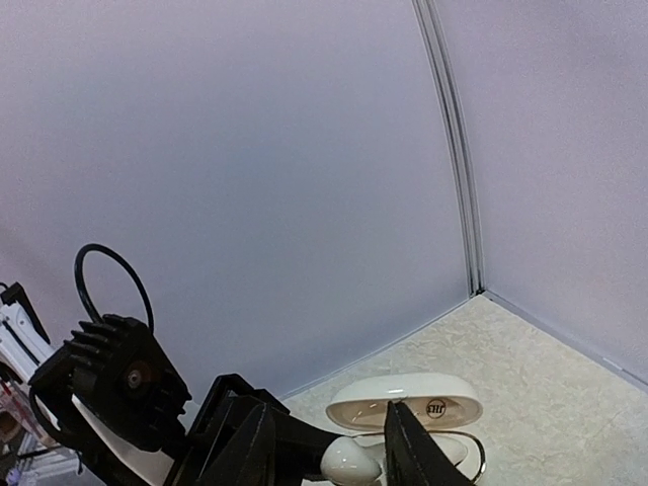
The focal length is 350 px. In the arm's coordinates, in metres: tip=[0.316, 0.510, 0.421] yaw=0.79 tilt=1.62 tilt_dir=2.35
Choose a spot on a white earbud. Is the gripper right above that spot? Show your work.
White earbud: pixel (347, 465)
Spot straight below the gripper: (345, 452)
Offset right in the image ≈ 0.001 m
Offset up in the image ≈ -0.005 m
Image right, in the arm's axes = (cos(yaw), sin(yaw)) = (cos(0.79), sin(0.79)) = (0.704, 0.710)
Image up, in the arm's axes = (-sin(yaw), cos(yaw)) = (-0.710, 0.704)
Move = offset right · image right + offset up · image up = 0.001 · (0.704, 0.710) + (-0.005) · (-0.710, 0.704) = (0.004, -0.003) m
Target = tip + move = (0.316, 0.510) + (0.004, -0.003) = (0.320, 0.507) m
Length of the move = √(0.004² + (-0.003)²) = 0.005 m
Lined up (within 0.02 m)? 0.005 < 0.02, so yes
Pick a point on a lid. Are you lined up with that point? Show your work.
Lid: pixel (443, 402)
Spot straight below the gripper: (345, 452)
Offset right in the image ≈ 0.035 m
Offset up in the image ≈ 0.004 m
Image right, in the arm's axes = (cos(yaw), sin(yaw)) = (cos(0.79), sin(0.79)) = (0.704, 0.710)
Image up, in the arm's axes = (-sin(yaw), cos(yaw)) = (-0.710, 0.704)
Move = offset right · image right + offset up · image up = 0.035 · (0.704, 0.710) + 0.004 · (-0.710, 0.704) = (0.022, 0.028) m
Target = tip + move = (0.316, 0.510) + (0.022, 0.028) = (0.338, 0.538) m
Length of the move = √(0.022² + 0.028²) = 0.036 m
Lined up (within 0.02 m)? 0.036 ≥ 0.02, so no
